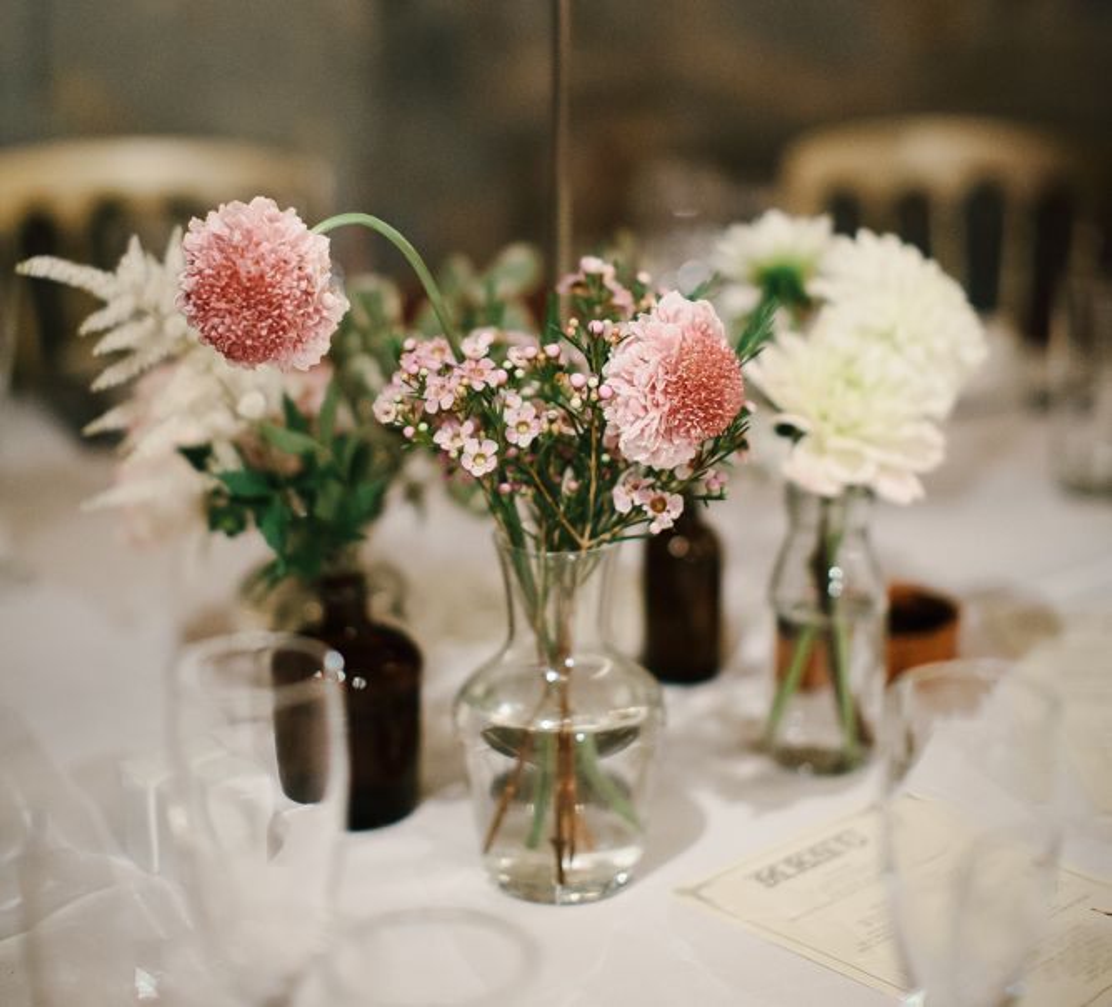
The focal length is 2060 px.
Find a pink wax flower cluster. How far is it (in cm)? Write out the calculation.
Location: (581, 410)
Opposite edges: (380, 420), (744, 400)
Apparent span = √((744 − 380)² + (420 − 400)²) = 365 px
Actual span ≈ 12.2 cm
Depth = focal length × actual span ÷ apparent span = 2060 × 12.2 ÷ 365 = 68.9 cm
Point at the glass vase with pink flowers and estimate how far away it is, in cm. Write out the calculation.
Location: (561, 532)
Opposite edges: (550, 902), (596, 257)
Apparent span = √((596 − 550)² + (902 − 257)²) = 647 px
Actual span ≈ 22.7 cm
Depth = focal length × actual span ÷ apparent span = 2060 × 22.7 ÷ 647 = 72.3 cm
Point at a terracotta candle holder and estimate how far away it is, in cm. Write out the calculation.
Location: (919, 627)
Opposite edges: (891, 681), (929, 589)
Apparent span = √((929 − 891)² + (681 − 589)²) = 100 px
Actual span ≈ 4.4 cm
Depth = focal length × actual span ÷ apparent span = 2060 × 4.4 ÷ 100 = 90.6 cm
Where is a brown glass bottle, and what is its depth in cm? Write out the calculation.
Location: (374, 701)
Opposite edges: (350, 574), (394, 821)
Apparent span = √((394 − 350)² + (821 − 574)²) = 251 px
Actual span ≈ 9.6 cm
Depth = focal length × actual span ÷ apparent span = 2060 × 9.6 ÷ 251 = 78.8 cm
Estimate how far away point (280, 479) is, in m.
0.792
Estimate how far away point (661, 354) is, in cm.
66.1
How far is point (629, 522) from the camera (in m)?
0.712
